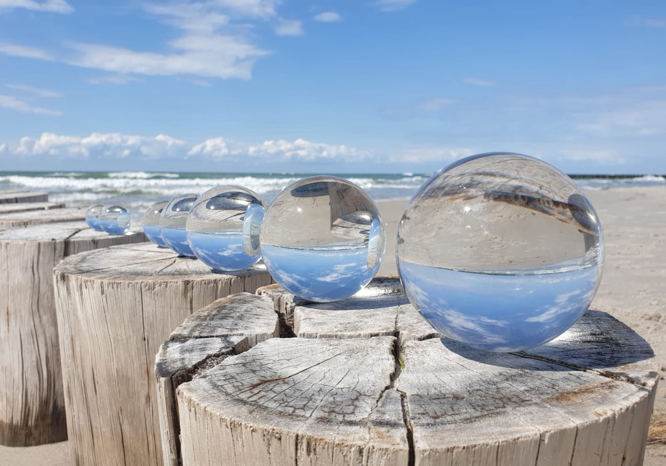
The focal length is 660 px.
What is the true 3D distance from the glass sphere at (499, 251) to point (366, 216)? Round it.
around 13 cm
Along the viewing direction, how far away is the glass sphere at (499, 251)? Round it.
around 31 cm
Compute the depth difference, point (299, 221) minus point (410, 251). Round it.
around 8 cm
